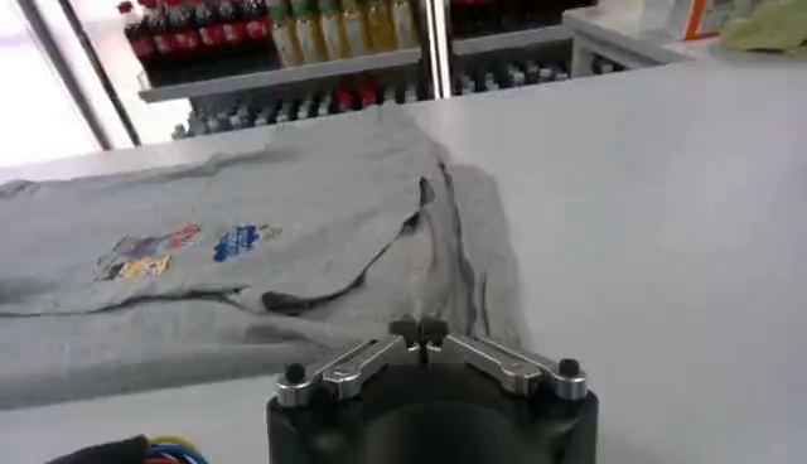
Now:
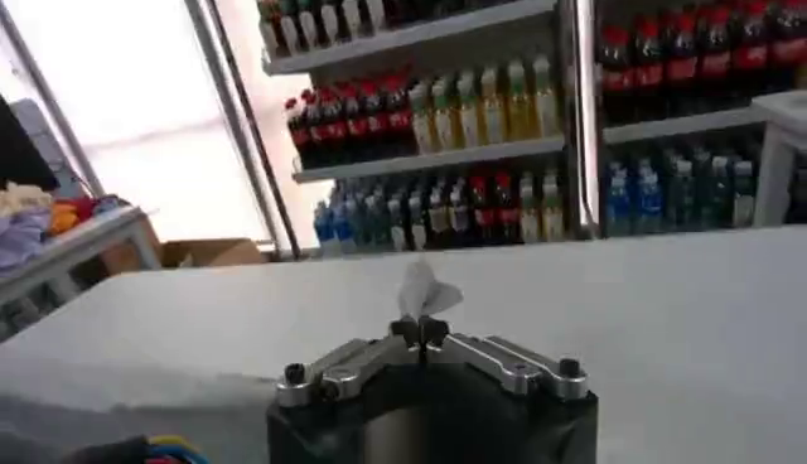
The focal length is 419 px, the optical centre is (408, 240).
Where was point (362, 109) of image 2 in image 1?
[214, 15]
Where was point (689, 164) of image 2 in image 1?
[522, 74]
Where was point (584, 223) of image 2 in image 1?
hidden
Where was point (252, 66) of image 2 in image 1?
out of view
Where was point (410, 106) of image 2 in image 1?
[268, 14]
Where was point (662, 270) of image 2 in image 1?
[488, 110]
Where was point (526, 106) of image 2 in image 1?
[384, 16]
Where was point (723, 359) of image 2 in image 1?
[522, 148]
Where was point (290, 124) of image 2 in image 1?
[128, 31]
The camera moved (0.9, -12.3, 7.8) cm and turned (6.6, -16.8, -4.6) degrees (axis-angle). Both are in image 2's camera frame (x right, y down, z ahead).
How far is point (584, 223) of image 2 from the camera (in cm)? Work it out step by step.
In image 1: hidden, so can't triangulate
Estimated depth ≈ 120.4 cm
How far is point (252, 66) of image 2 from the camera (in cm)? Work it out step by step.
In image 1: out of view, so can't triangulate
Estimated depth ≈ 200.9 cm
